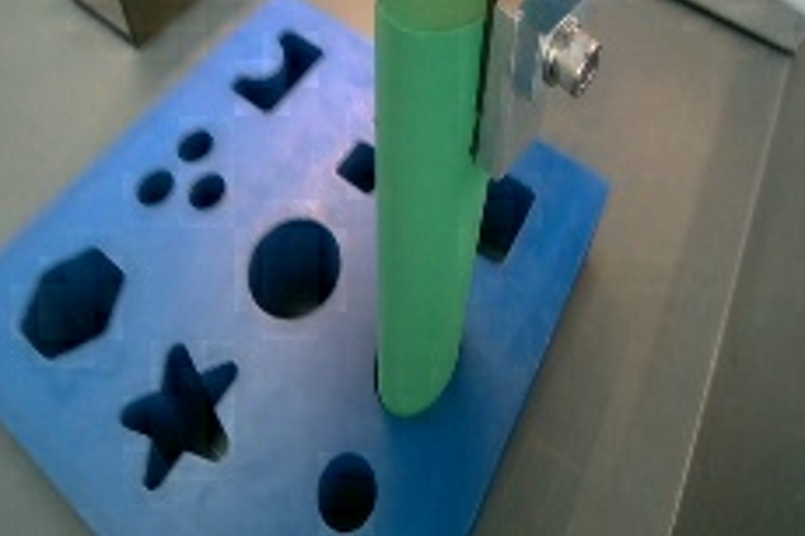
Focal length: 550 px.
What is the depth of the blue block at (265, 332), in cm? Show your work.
True size ≈ 22.8 cm
Edge pixels: (55, 208), (495, 468)
Size in pixels = sqrt((495 - 55)^2 + (468 - 208)^2) = 511 px
Depth = focal length * true size / size in pixels = 550 * 22.8 / 511 = 24.5 cm
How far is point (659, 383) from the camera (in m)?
0.289
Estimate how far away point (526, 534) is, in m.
0.250
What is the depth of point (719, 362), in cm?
29.4
